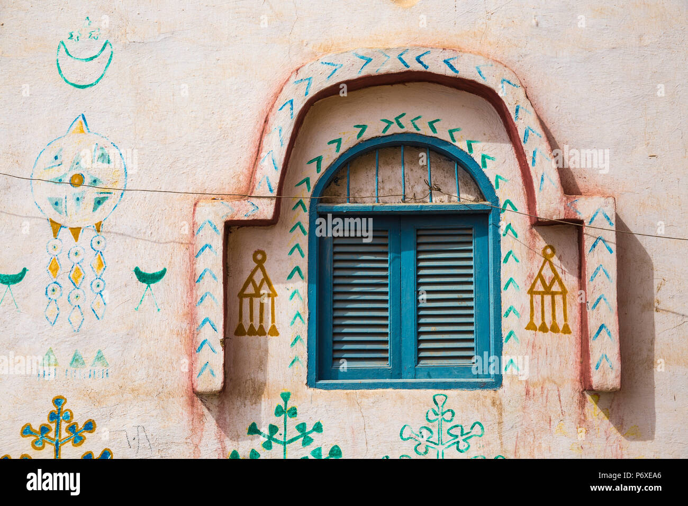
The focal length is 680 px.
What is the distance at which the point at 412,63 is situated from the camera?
4.77 metres

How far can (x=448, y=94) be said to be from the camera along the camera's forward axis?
495cm

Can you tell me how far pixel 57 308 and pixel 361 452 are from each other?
2371mm

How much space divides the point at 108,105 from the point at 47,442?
243 cm

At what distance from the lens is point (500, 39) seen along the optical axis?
16.2 feet

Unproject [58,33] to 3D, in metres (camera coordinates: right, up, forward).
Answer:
(-2.10, 1.62, 4.98)

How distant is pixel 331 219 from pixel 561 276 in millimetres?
1688

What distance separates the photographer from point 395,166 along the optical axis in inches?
196

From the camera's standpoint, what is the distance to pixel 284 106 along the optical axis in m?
4.78

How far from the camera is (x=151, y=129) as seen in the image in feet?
16.1

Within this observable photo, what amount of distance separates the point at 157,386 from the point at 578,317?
298cm

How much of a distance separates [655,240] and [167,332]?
11.5 ft

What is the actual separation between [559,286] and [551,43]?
1768 millimetres

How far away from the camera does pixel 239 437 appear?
4.68 meters

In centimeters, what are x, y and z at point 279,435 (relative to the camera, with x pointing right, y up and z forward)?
(-45, -127, 469)

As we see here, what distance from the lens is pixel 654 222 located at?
4.82 m

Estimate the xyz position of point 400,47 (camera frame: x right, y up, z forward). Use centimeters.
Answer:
(40, 147, 484)

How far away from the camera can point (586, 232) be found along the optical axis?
467 centimetres
